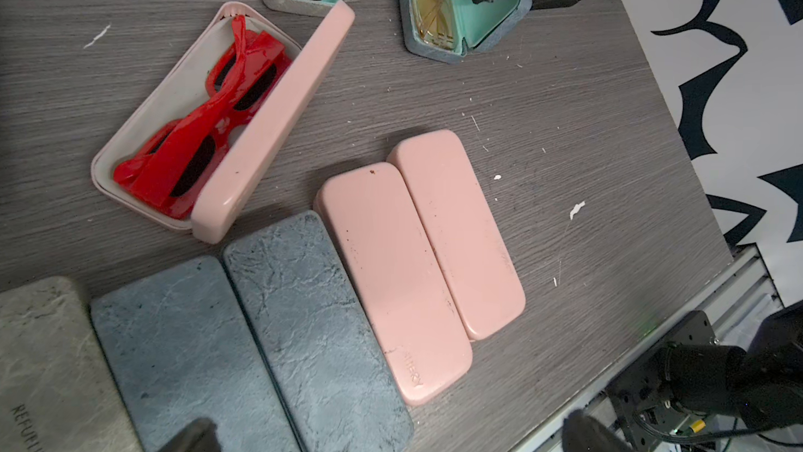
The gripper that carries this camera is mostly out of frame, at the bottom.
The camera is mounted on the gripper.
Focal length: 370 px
(1) How far is the pink case at column 433, row 164 in front of your fingers, counting only the direction they point (millimeters)?
Solution: 231
(2) how far sideways is the pink case at column 433, row 164 from the tool tip
Answer in millimeters.
Solution: 40 right
